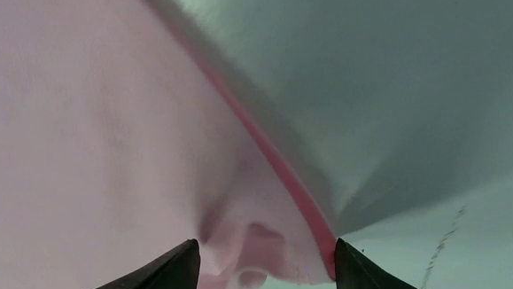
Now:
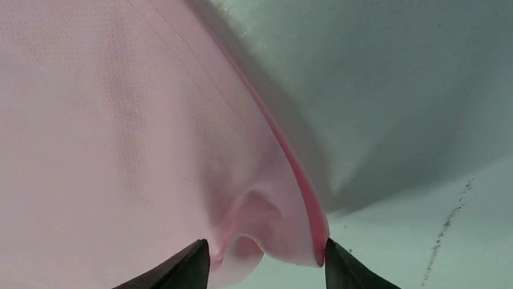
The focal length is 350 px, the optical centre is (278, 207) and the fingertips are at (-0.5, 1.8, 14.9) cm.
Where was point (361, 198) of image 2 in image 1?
[360, 219]
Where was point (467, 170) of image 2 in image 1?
[467, 189]
